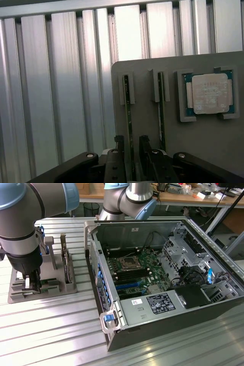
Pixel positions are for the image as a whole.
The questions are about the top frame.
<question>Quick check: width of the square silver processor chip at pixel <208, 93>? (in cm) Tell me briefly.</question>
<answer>Around 4.2 cm across.</answer>
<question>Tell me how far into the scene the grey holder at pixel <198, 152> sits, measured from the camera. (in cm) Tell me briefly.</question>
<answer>Looks like 17.6 cm.</answer>
